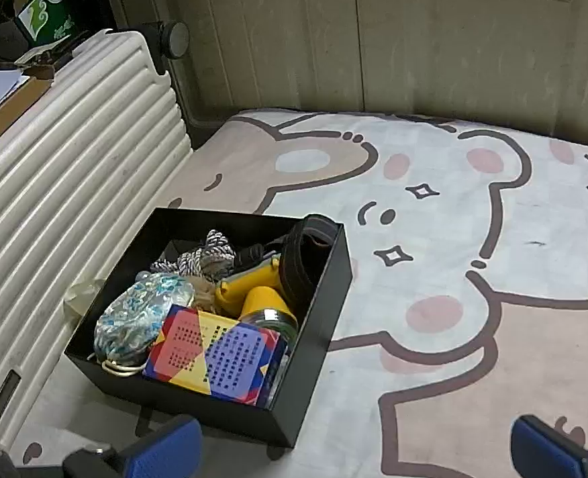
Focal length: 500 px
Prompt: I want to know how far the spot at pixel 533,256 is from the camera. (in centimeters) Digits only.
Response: 43.8

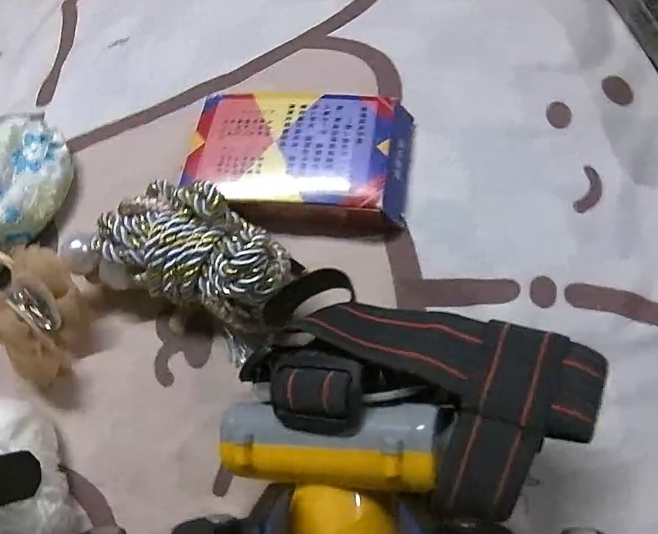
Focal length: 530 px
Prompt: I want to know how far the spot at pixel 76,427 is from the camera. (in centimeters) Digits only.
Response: 20.4

